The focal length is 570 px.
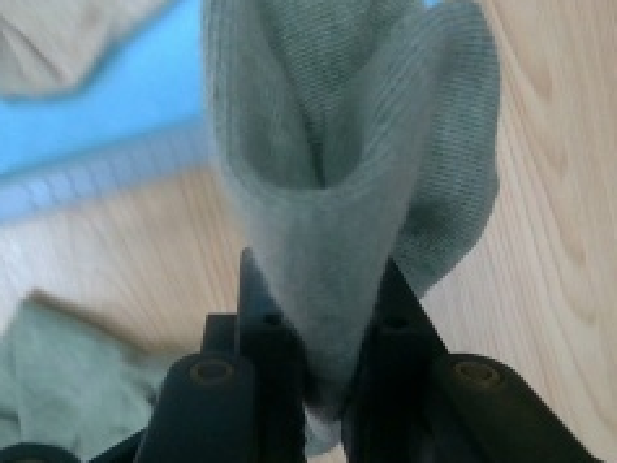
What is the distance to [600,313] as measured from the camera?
30.7 cm

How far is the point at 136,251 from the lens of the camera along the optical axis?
0.241 m

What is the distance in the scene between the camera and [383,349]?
0.079 meters

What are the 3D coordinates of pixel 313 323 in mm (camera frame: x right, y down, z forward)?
(1, 14, 82)

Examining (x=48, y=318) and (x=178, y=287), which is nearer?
(x=48, y=318)

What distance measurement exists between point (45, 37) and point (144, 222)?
0.083m

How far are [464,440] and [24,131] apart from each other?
216 millimetres

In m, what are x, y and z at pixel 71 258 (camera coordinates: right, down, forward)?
(-0.102, 0.012, 0.234)

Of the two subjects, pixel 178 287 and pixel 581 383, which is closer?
pixel 178 287

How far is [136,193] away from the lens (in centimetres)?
23.8

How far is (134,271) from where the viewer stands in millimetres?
242

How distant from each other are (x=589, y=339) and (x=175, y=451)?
0.299 metres

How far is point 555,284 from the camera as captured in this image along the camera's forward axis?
0.297 meters

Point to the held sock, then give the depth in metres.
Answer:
(66, 378), 0.227 metres

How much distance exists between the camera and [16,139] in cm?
22.1

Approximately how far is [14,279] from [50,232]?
0.084 ft

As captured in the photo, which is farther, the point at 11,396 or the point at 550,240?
the point at 550,240

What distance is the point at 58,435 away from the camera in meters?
0.233

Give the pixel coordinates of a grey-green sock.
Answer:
(342, 144)
